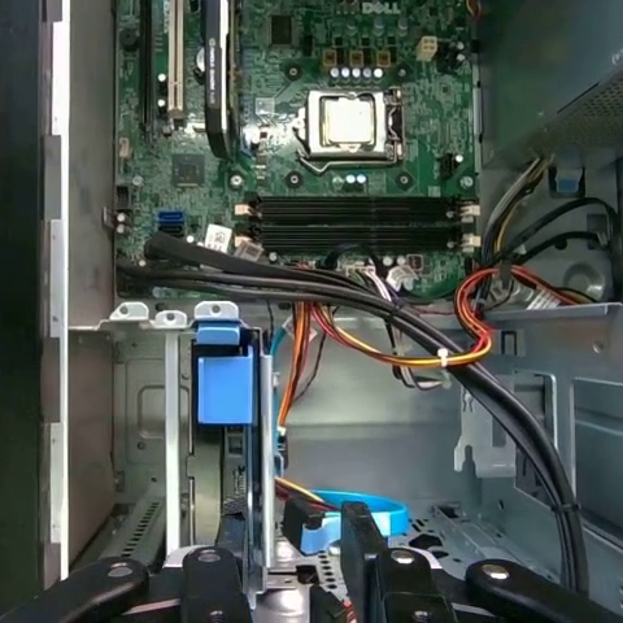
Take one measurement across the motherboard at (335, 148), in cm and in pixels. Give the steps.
Actual span: about 24.3 cm
Edges: (117, 148), (474, 148)
Span in pixels = 474 - 117 = 357 px
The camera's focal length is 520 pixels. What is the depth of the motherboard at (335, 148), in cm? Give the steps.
Distance from the camera = focal length * actual span / span in pixels = 520 * 24.3 / 357 = 35.4 cm
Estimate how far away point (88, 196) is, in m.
0.29
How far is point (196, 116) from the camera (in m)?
0.35
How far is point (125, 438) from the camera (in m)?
0.35
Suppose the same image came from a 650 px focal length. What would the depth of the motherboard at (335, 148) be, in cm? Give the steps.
Distance from the camera = focal length * actual span / span in pixels = 650 * 24.3 / 357 = 44.2 cm
